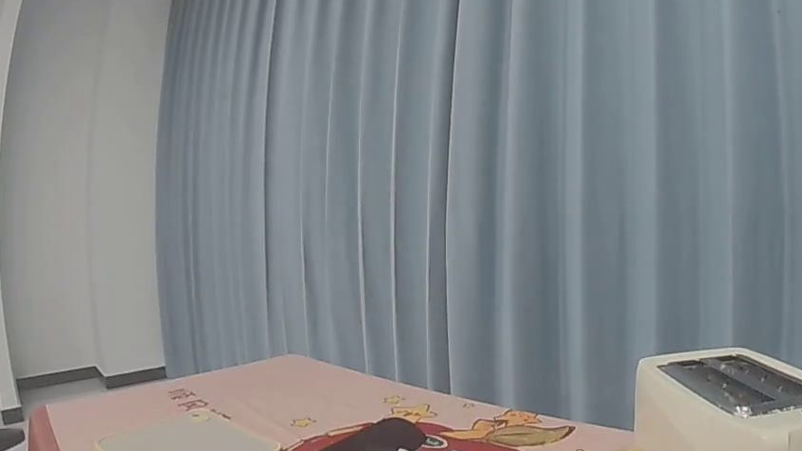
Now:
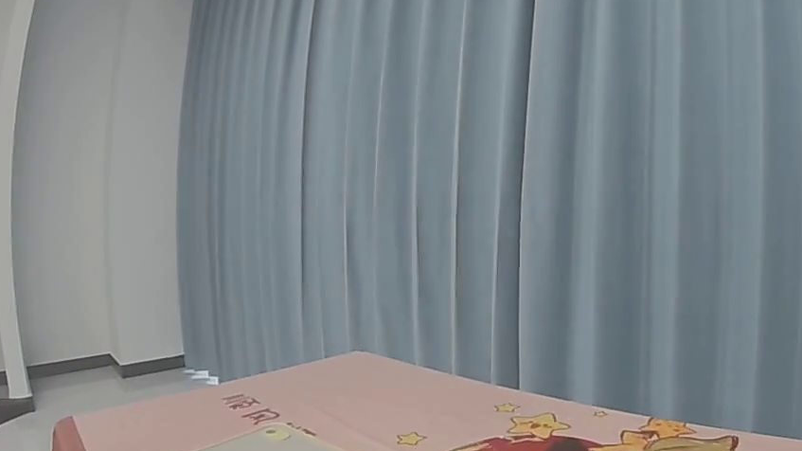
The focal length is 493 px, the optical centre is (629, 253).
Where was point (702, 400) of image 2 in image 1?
[611, 399]
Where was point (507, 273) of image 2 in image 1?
[437, 282]
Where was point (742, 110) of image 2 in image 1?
[637, 124]
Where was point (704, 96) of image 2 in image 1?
[604, 112]
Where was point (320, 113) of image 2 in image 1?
[279, 134]
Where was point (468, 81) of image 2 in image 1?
[402, 103]
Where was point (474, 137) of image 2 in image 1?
[408, 156]
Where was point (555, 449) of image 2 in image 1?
[379, 425]
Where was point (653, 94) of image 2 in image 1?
[560, 112]
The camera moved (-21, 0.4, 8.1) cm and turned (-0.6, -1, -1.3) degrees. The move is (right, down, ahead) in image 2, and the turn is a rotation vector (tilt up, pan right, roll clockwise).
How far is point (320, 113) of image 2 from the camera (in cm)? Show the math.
Same point in image 1: (279, 134)
Lens distortion: too large to triangulate
Depth: about 176.0 cm
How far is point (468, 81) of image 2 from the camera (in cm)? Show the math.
Same point in image 1: (402, 103)
Lens distortion: too large to triangulate
Depth: about 138.9 cm
